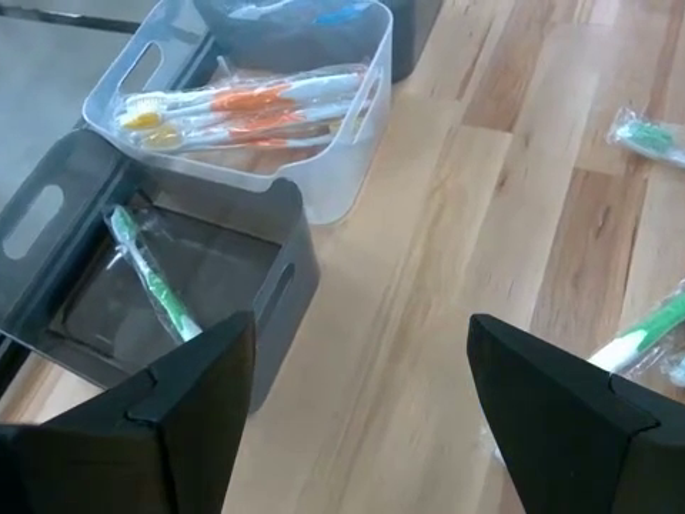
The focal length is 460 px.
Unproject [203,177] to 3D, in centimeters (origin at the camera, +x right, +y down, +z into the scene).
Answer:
(-9.2, -5.2, 30.0)

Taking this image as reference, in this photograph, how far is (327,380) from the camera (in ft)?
0.920

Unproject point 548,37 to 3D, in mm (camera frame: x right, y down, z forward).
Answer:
(162, -173, 372)

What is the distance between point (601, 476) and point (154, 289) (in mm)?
300

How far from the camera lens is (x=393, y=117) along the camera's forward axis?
14.34 inches

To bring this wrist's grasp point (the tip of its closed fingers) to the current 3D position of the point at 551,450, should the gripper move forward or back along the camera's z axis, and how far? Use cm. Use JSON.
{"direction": "back", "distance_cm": 3.3}

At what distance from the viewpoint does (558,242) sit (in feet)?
0.962

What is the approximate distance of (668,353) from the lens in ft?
0.825

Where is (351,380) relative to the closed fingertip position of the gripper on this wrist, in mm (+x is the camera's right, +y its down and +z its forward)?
(0, 54, 168)

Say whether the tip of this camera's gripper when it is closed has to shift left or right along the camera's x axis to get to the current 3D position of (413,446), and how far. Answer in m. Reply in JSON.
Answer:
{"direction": "right", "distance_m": 0.034}

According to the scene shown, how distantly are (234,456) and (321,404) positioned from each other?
0.621 ft

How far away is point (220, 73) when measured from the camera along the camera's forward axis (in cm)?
41.6

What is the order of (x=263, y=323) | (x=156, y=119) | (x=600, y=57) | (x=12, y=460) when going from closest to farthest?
(x=12, y=460) → (x=263, y=323) → (x=156, y=119) → (x=600, y=57)

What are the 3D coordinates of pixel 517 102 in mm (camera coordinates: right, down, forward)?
(129, -115, 349)

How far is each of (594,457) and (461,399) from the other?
20.5 centimetres

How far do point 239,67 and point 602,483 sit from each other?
0.426 meters

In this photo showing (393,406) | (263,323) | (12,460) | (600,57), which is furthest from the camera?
(600,57)

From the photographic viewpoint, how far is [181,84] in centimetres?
39.2

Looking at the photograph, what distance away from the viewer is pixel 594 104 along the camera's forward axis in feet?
1.097

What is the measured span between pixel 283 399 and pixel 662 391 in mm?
206

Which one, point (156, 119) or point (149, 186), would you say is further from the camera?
point (149, 186)

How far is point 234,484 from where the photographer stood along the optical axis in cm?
26.2

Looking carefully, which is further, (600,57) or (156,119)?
(600,57)

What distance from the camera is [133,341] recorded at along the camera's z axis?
1.030ft

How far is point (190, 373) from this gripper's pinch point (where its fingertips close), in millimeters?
47

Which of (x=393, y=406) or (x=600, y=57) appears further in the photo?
(x=600, y=57)

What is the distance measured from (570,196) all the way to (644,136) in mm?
56
